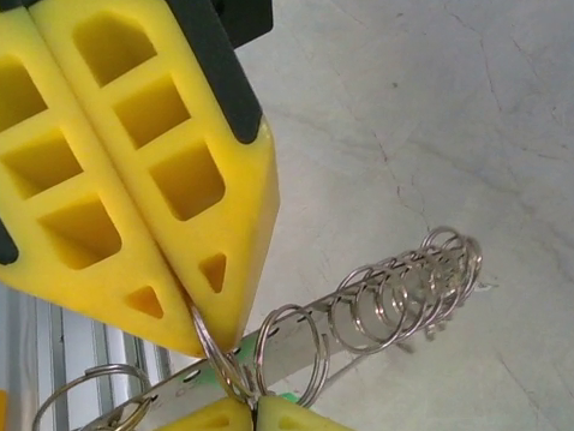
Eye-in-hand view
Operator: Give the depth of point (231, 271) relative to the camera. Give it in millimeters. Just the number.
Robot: 77
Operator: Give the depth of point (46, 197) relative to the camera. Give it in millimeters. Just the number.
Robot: 70
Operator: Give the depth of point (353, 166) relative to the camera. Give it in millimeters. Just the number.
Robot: 281
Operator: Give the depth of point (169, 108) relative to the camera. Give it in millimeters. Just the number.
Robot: 76
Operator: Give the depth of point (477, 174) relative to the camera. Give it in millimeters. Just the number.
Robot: 261
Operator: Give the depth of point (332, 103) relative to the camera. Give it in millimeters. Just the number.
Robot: 307
